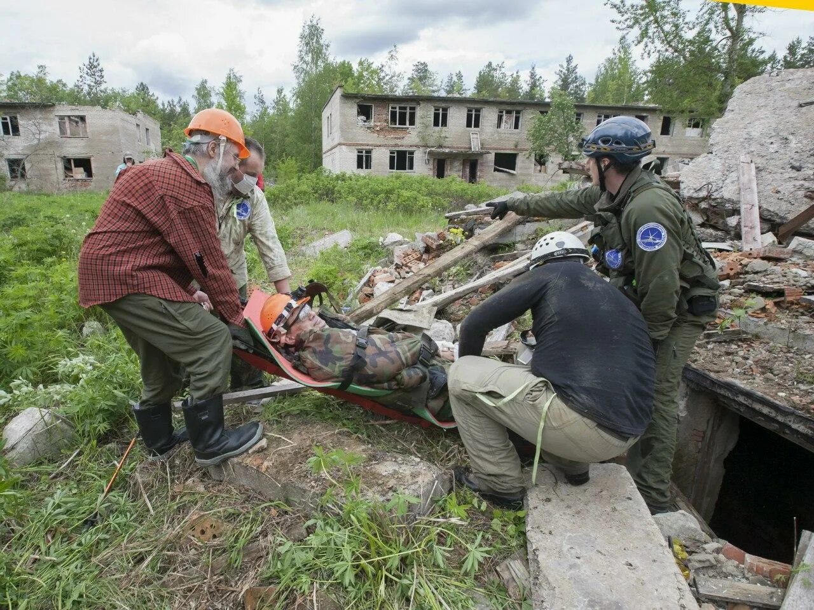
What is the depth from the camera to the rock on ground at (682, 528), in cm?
262.3
